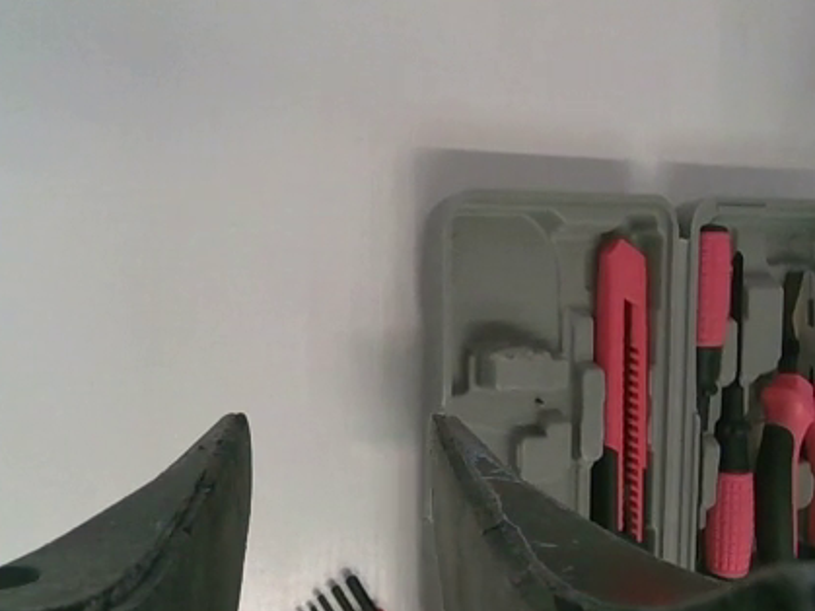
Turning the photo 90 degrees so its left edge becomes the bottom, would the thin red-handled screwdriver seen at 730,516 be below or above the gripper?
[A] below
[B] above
B
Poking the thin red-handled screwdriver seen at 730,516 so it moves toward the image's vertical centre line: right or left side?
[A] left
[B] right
B
